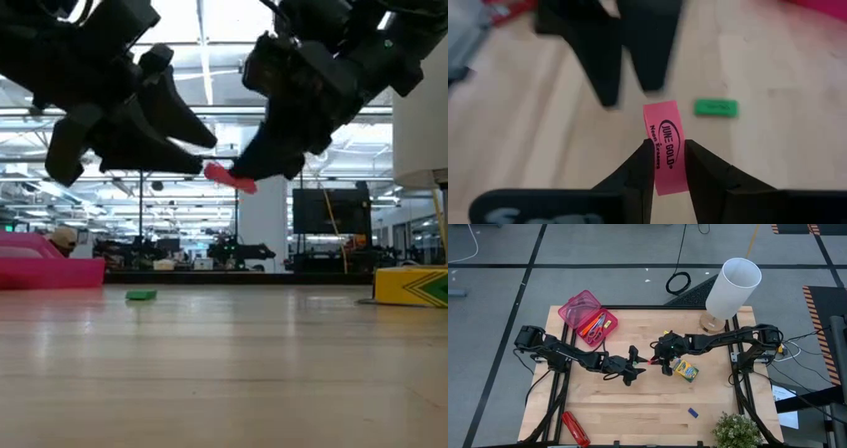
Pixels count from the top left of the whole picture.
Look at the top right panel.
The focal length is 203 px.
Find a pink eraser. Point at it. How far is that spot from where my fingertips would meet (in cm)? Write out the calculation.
Where the fingertips would meet: pixel (668, 147), depth ≈ 10.9 cm
Pink eraser: pixel (663, 138), depth ≈ 10.5 cm
Ahead = object depth − fingertip depth = 10.5 − 10.9 = -0.4 cm
Right of the fingertips ≈ -0.2 cm
Down from the fingertips ≈ -0.5 cm
Straight-line distance = √(ahead² + right² + down²) = √((-0.4)² + (-0.2)² + (-0.5)²) = 0.7 cm
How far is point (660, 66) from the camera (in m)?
0.089
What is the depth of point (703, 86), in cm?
25.3
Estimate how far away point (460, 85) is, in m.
0.323
